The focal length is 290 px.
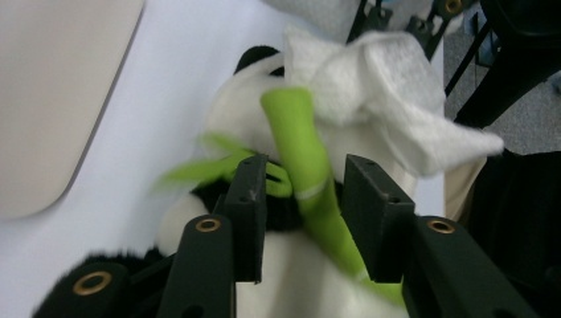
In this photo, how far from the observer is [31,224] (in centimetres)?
21.1

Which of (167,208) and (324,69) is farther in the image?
(167,208)

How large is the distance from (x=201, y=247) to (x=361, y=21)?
4.49 inches

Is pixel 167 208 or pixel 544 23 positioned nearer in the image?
pixel 167 208

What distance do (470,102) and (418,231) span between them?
1.709 feet

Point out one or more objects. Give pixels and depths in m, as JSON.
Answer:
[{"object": "green stalk", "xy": [301, 153], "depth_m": 0.088}]

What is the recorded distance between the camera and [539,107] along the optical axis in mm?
1160

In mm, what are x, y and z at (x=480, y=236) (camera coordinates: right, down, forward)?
(230, 88, 327)

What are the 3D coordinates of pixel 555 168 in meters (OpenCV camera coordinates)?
(0.320, 0.011, 0.333)

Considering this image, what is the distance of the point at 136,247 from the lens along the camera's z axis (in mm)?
212

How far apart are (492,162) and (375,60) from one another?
0.384 m

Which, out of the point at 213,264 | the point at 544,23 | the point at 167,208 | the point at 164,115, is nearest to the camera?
the point at 213,264

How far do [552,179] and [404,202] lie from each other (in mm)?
376

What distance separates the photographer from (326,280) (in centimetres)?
10.7

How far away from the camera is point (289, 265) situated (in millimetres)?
114

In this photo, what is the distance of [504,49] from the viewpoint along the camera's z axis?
1.233 feet

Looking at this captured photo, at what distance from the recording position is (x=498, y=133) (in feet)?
3.598

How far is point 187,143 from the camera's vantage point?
0.801ft
